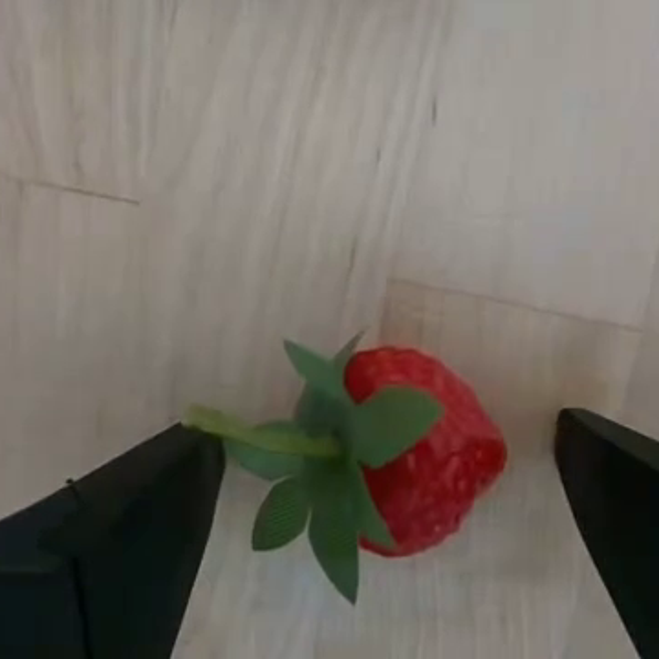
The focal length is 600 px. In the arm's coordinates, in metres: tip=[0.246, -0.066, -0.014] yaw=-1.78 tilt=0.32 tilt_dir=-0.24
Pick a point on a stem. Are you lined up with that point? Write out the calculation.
Stem: pixel (288, 442)
Where the gripper would land: (387, 433)
Gap right in the picture: about -0.017 m
Gap up in the picture: about 0.003 m
Picture right, in the arm's axes = (cos(yaw), sin(yaw)) = (cos(-1.78), sin(-1.78)) = (-0.208, -0.978)
Picture up, in the arm's axes = (-sin(yaw), cos(yaw)) = (0.978, -0.208)
Move = gap right * picture right + gap up * picture up = -0.017 * (-0.208, -0.978) + 0.003 * (0.978, -0.208) = (0.006, 0.016) m
Target = tip + move = (0.246, -0.066) + (0.006, 0.016) = (0.252, -0.050) m
Length of the move = sqrt(0.006^2 + 0.016^2) = 0.017 m
Lined up (within 0.02 m)? 0.017 < 0.02, so yes
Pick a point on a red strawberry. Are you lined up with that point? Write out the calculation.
Red strawberry: pixel (427, 486)
Where the gripper would land: (387, 433)
Gap right in the picture: about 0.003 m
Gap up in the picture: about -0.003 m
Picture right, in the arm's axes = (cos(yaw), sin(yaw)) = (cos(-1.78), sin(-1.78)) = (-0.208, -0.978)
Picture up, in the arm's axes = (-sin(yaw), cos(yaw)) = (0.978, -0.208)
Move = gap right * picture right + gap up * picture up = 0.003 * (-0.208, -0.978) + (-0.003) * (0.978, -0.208) = (-0.004, -0.002) m
Target = tip + move = (0.246, -0.066) + (-0.004, -0.002) = (0.242, -0.068) m
Length of the move = sqrt((-0.004)^2 + (-0.002)^2) = 0.004 m
Lined up (within 0.02 m)? 0.004 < 0.02, so yes
